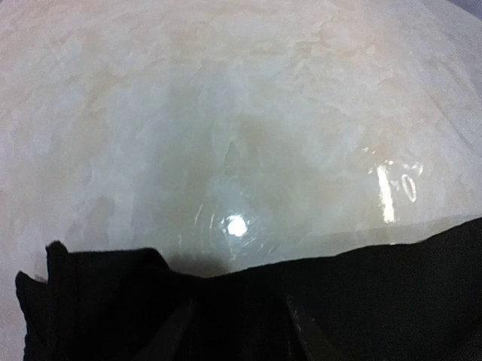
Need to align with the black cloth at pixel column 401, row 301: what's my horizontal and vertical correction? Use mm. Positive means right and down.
[71, 1]
